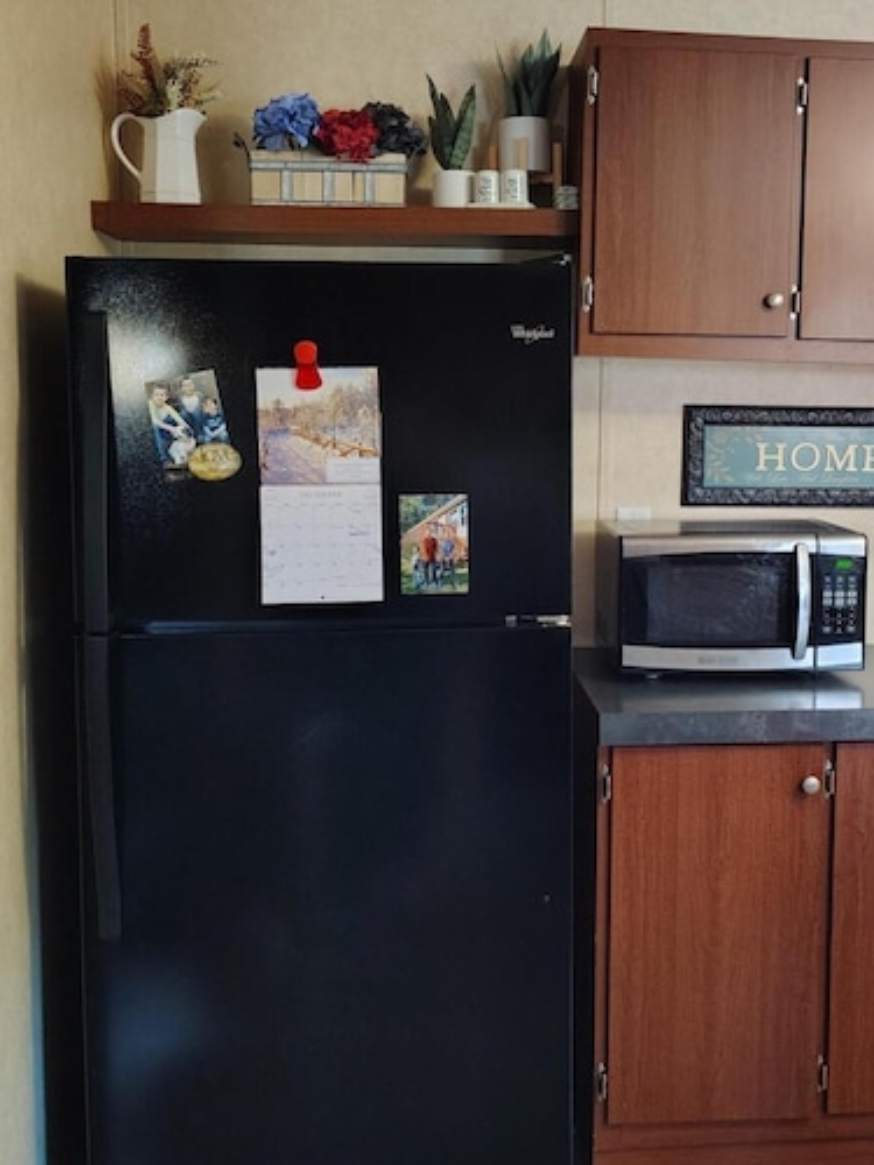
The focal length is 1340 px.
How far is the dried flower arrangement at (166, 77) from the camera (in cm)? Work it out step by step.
Edge pixels: (116, 87), (214, 87)
Physical size ~ 19.0 cm
Apparent size = 214 - 116 = 98 px
Depth = focal length * physical size / apparent size = 1340 * 19.0 / 98 = 259.8 cm
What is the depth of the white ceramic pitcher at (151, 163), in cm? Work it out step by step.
Edge pixels: (174, 109), (173, 205)
Physical size ~ 18.4 cm
Apparent size = sqrt((174 - 173)**2 + (205 - 109)**2) = 96 px
Depth = focal length * physical size / apparent size = 1340 * 18.4 / 96 = 256.8 cm
